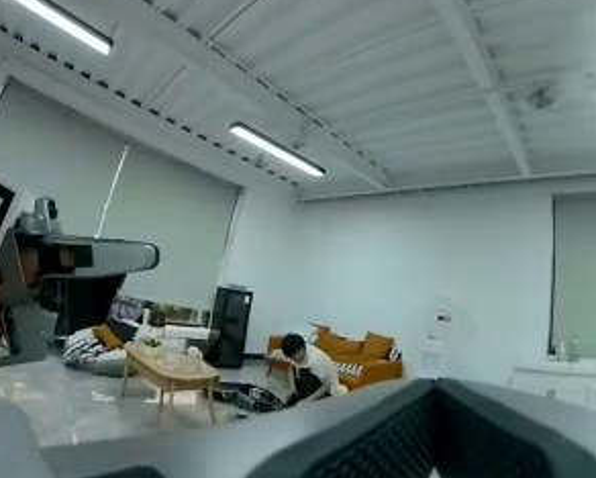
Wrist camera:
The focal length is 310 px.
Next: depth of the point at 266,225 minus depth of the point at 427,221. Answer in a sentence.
In this image, the point at 266,225 is behind the point at 427,221 by roughly 1.60 meters.
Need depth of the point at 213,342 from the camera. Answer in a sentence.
The distance from the camera to the point at 213,342 is 4.31 meters.
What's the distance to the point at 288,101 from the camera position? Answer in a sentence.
The camera's distance to the point at 288,101 comes out to 2.87 meters.
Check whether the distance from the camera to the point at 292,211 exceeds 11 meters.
no
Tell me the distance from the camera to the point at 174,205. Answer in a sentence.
The point at 174,205 has a depth from the camera of 4.50 meters.
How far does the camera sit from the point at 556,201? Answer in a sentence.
The camera sees the point at 556,201 at a depth of 2.39 meters.
